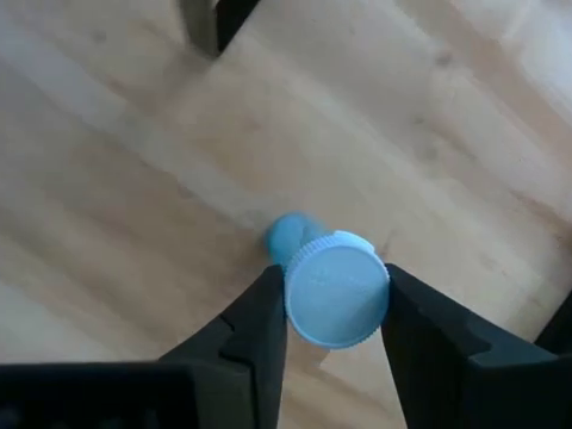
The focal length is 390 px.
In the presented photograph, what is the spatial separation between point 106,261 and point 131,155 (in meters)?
0.04

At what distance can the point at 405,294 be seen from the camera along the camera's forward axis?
0.08 meters

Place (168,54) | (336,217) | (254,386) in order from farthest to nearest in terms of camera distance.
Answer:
(336,217) → (168,54) → (254,386)

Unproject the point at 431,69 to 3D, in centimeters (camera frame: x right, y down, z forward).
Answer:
(5.9, -5.8, 15.2)

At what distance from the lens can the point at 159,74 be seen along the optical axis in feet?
0.44

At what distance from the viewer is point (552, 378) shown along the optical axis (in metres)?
0.04

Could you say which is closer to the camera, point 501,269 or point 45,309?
point 45,309

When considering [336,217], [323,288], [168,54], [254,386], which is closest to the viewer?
[254,386]

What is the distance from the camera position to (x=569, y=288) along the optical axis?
0.600ft

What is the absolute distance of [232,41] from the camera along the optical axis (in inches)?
5.35

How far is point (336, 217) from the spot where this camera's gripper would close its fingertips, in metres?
0.05

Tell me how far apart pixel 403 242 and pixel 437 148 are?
42mm

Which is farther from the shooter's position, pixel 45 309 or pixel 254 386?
pixel 45 309

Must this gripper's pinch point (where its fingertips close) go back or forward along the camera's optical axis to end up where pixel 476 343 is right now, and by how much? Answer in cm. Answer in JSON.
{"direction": "back", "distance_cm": 4.7}

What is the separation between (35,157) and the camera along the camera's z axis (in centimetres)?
13.0

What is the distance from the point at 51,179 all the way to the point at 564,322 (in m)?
0.22

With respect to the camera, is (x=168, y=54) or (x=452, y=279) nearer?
(x=168, y=54)

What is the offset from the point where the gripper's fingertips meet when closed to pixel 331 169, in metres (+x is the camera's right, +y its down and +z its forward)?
(0.003, -0.036, 0.042)

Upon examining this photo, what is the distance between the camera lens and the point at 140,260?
5.58 inches

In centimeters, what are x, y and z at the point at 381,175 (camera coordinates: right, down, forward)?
(3.9, -1.6, 15.5)

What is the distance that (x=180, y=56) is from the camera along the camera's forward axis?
0.13 metres

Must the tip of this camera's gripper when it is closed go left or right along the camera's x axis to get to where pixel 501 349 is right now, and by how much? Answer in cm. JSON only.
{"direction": "right", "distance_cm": 2.0}

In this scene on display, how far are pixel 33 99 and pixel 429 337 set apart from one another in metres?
0.14

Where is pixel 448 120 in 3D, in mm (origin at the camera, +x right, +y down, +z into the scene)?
(68, -39, 157)

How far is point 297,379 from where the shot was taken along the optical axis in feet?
0.53

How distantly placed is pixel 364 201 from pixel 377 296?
0.231ft

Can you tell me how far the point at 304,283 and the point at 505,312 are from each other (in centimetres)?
13.9
